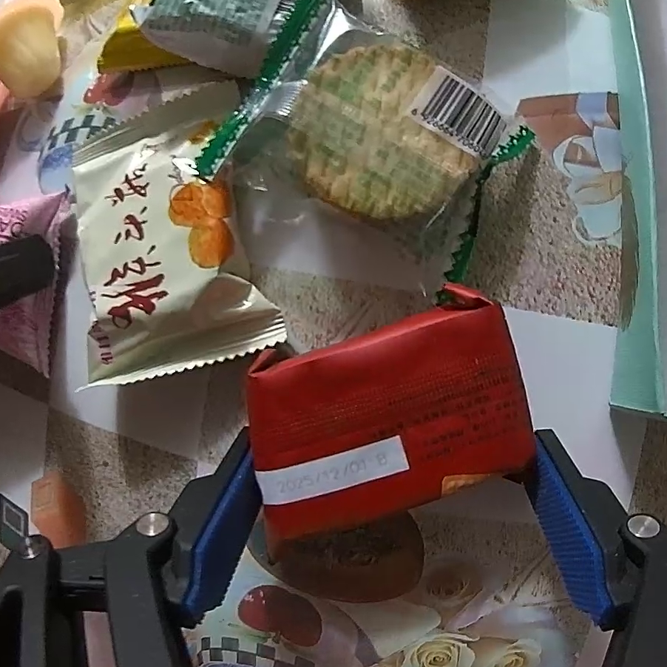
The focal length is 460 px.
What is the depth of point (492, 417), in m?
0.098
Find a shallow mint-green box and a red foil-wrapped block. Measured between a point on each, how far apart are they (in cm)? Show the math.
Shallow mint-green box: at (634, 207), depth ≈ 10.9 cm
Red foil-wrapped block: at (391, 414), depth ≈ 9.7 cm
Offset across the image ≈ 8.4 cm
Depth offset = 10.9 − 9.7 = 1.2 cm
Straight-line distance = √(offset across the image² + depth offset²) = √(8.4² + 1.2²) = 8.5 cm
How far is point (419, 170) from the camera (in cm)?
11.1
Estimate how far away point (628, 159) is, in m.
0.119
